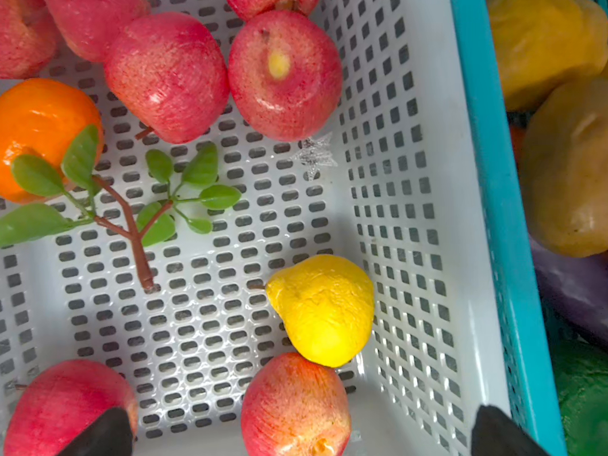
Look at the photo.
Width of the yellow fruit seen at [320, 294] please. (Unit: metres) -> 0.051
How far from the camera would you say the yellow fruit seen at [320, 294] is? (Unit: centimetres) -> 19.9
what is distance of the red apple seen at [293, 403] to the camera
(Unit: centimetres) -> 19.3
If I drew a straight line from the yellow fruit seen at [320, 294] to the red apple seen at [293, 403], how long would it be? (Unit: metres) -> 0.052
